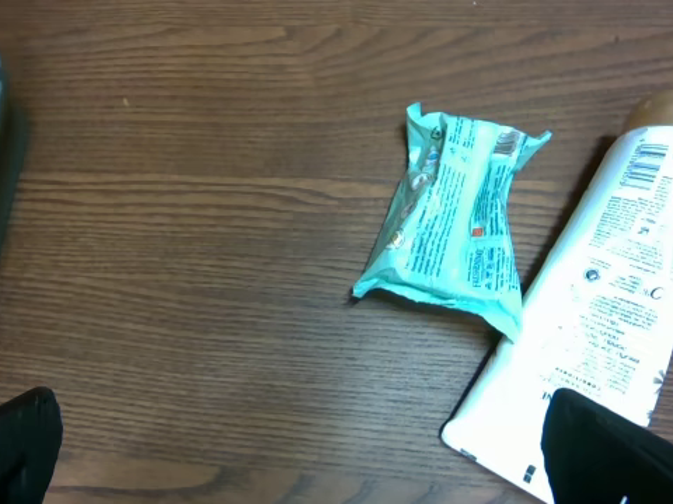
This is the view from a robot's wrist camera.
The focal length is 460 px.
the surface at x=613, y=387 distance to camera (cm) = 20.7
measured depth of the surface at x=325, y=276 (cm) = 25.1
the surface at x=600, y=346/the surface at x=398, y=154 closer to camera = surface at x=600, y=346
